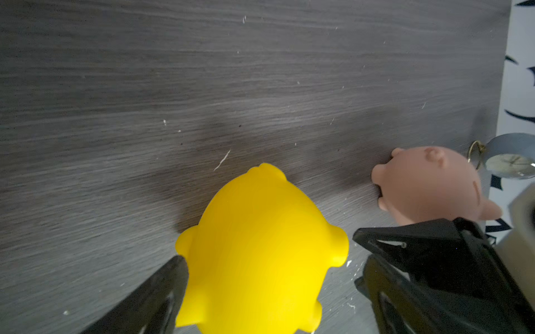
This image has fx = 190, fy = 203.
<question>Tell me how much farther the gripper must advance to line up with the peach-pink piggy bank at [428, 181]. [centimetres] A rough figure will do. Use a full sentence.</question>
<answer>For the fingertips to be even with the peach-pink piggy bank at [428, 181], the arm must advance 12 centimetres.</answer>
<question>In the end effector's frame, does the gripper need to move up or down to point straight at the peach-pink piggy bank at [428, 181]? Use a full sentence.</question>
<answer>To aim directly at the peach-pink piggy bank at [428, 181], the end effector must shift, in its own frame, down.</answer>
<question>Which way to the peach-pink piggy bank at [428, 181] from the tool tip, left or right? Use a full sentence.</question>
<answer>The lateral correction needed for the peach-pink piggy bank at [428, 181] is to the right.</answer>
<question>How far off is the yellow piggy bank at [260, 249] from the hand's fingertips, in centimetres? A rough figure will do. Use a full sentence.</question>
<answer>Right now, the yellow piggy bank at [260, 249] is 1 centimetre from the gripper tips.</answer>
